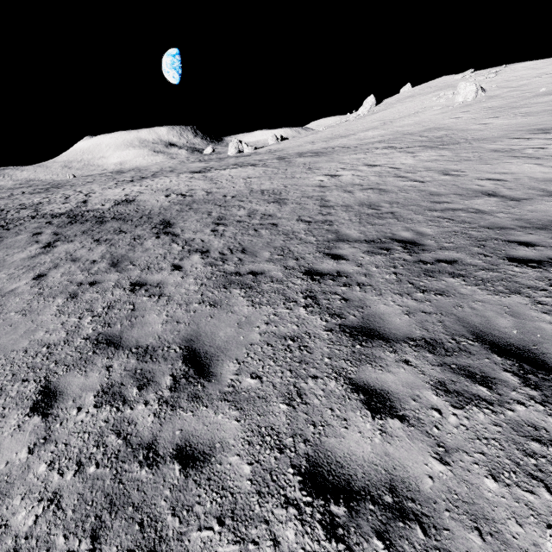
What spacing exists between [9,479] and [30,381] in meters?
1.58

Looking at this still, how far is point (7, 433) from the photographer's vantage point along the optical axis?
3.19 meters

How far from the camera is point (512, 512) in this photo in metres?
2.06

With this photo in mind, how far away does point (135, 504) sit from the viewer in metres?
2.38

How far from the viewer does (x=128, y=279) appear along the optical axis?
22.7 ft

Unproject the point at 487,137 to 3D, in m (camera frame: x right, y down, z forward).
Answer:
(15.02, -9.82, 19.58)

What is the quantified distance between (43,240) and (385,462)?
14765 millimetres

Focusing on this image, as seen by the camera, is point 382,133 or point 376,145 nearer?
point 376,145

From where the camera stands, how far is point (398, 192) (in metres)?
11.7

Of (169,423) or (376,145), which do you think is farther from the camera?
(376,145)

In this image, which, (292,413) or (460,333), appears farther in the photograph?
(460,333)

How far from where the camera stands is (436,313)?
430cm

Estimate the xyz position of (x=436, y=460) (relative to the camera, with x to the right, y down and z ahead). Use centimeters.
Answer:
(142, 162, 244)

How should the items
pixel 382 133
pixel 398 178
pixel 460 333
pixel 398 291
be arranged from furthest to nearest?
pixel 382 133 > pixel 398 178 > pixel 398 291 > pixel 460 333

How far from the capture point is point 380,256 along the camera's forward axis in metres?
6.45

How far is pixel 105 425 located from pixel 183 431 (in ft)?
3.14

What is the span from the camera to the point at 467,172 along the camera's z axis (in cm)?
1312

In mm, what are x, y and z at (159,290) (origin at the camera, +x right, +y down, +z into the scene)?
(-2602, 317, 6145)

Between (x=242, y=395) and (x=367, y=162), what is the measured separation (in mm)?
19887

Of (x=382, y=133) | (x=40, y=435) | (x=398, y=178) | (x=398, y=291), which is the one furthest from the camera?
(x=382, y=133)

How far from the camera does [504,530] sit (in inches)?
77.9

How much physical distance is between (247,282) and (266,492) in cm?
407

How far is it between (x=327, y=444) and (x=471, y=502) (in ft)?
3.78
